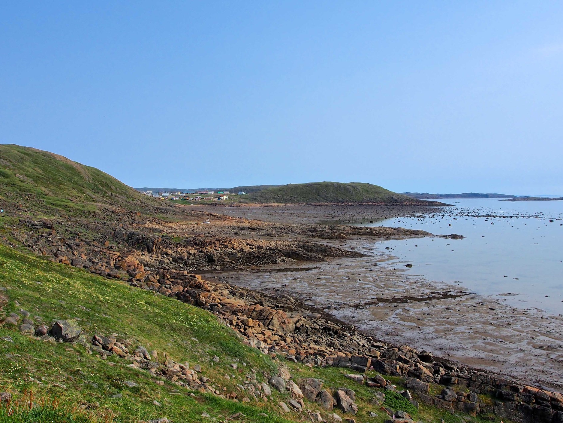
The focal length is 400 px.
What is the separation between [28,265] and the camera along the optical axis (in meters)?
18.2

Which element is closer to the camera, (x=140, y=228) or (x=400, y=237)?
(x=140, y=228)

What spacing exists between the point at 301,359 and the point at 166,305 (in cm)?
640

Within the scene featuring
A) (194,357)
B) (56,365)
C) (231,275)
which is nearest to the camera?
(56,365)

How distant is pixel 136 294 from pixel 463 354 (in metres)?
15.9

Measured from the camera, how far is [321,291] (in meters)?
30.6

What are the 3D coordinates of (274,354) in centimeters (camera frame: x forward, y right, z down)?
(1523, -26, 545)

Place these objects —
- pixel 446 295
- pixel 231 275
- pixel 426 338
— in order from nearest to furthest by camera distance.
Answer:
pixel 426 338 < pixel 446 295 < pixel 231 275

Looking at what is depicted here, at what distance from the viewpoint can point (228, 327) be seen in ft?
54.8

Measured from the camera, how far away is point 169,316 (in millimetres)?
16151

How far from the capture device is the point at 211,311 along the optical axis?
20182mm

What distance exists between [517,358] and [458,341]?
2770 mm

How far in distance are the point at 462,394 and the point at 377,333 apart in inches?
312

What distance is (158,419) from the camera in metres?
7.74

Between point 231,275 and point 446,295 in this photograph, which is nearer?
point 446,295

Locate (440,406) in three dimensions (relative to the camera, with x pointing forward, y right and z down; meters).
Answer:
(13.44, 5.30, 6.52)

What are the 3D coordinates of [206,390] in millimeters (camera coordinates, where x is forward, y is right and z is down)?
(10992, -2079, 4939)

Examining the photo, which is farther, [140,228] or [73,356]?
[140,228]

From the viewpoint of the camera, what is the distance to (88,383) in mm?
8780

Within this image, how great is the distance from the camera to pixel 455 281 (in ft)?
112

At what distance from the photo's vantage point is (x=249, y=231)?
62.0 meters

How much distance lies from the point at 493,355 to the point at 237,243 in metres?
29.4

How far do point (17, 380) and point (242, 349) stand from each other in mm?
7674
